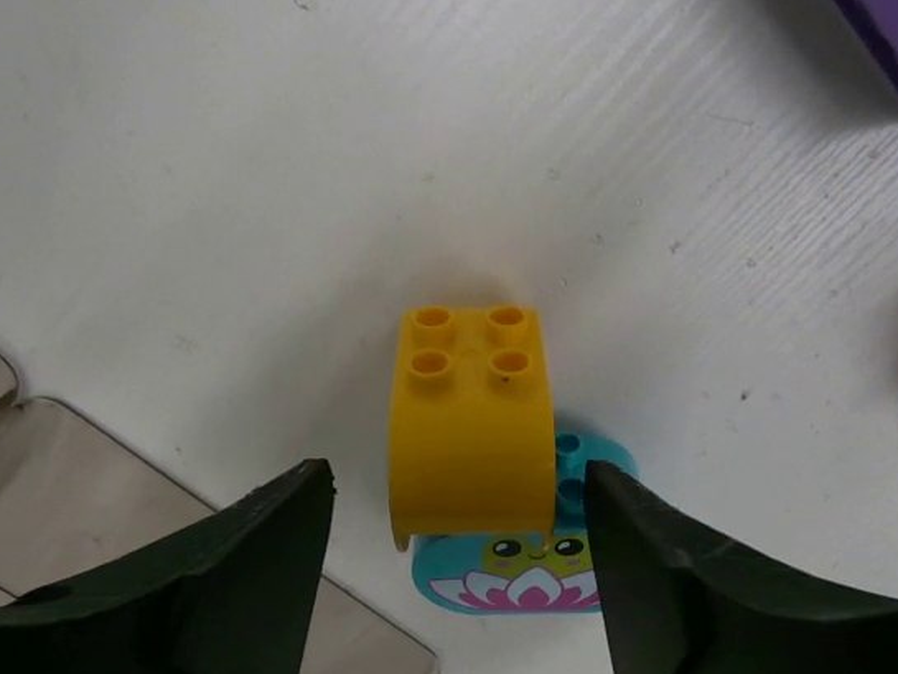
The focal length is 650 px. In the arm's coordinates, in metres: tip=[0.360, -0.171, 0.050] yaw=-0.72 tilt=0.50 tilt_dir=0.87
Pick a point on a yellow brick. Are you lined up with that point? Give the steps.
Yellow brick: at (475, 419)
Spot straight below the gripper: (454, 473)
Gap right in the picture ≈ 0.005 m
Gap up in the picture ≈ 0.022 m
Picture right, in the arm's axes = (cos(yaw), sin(yaw)) = (cos(-0.72), sin(-0.72)) = (0.752, -0.659)
Picture up, in the arm's axes = (-sin(yaw), cos(yaw)) = (0.659, 0.752)
Move = gap right × picture right + gap up × picture up = 0.005 × (0.752, -0.659) + 0.022 × (0.659, 0.752) = (0.018, 0.013) m
Target = tip + move = (0.360, -0.171) + (0.018, 0.013) = (0.378, -0.158) m
Distance to move = √(0.018² + 0.013²) = 0.022 m
Lined up (within 0.02 m)? 0.022 ≥ 0.02, so no
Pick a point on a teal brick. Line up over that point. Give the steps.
Teal brick: at (516, 579)
Spot straight below the gripper: (454, 473)
Gap right in the picture ≈ 0.015 m
Gap up in the picture ≈ -0.032 m
Picture right, in the arm's axes = (cos(yaw), sin(yaw)) = (cos(-0.72), sin(-0.72)) = (0.752, -0.659)
Picture up, in the arm's axes = (-sin(yaw), cos(yaw)) = (0.659, 0.752)
Move = gap right × picture right + gap up × picture up = 0.015 × (0.752, -0.659) + (-0.032) × (0.659, 0.752) = (-0.010, -0.034) m
Target = tip + move = (0.360, -0.171) + (-0.010, -0.034) = (0.350, -0.205) m
Distance to move = √((-0.010)² + (-0.034)²) = 0.035 m
Lined up already (within 0.02 m)? 0.035 ≥ 0.02, so no
